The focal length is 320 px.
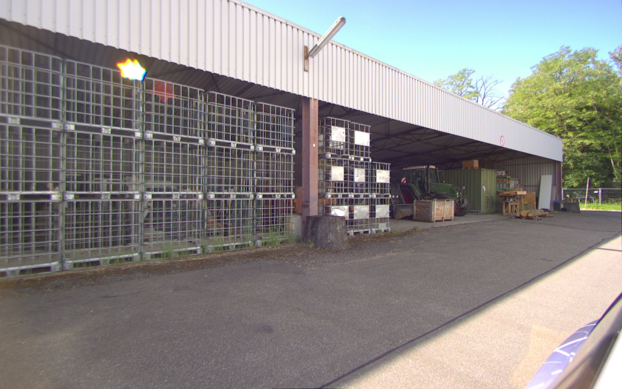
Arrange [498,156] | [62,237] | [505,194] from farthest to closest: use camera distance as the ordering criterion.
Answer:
[498,156]
[505,194]
[62,237]

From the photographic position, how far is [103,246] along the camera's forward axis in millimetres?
6886

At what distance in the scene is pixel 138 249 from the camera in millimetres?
6468

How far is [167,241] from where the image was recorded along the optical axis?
25.5 feet

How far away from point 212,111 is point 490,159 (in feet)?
98.5

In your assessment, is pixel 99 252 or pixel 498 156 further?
pixel 498 156

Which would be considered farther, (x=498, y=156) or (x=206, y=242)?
(x=498, y=156)

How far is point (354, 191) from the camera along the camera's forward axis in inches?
415

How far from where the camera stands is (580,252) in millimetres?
7695

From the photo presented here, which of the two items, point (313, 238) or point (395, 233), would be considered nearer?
point (313, 238)

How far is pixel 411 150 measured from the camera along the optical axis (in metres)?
27.1

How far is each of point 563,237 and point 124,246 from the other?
12274 mm

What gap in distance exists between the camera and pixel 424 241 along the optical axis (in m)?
9.31

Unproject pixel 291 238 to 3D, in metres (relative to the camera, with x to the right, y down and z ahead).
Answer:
(-0.42, 1.22, 8.55)

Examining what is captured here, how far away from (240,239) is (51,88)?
15.0 feet

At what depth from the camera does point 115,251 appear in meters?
6.24

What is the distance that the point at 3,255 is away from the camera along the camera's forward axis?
580 cm

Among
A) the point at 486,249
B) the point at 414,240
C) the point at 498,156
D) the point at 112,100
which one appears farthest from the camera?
the point at 498,156

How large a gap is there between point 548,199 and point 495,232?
19954 mm

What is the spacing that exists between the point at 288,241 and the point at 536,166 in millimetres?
27784

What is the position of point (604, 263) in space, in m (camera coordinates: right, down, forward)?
(6.20, 1.45, 6.69)

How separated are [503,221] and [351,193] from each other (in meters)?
9.90

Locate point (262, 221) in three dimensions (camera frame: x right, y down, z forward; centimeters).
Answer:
(-133, 89, 966)
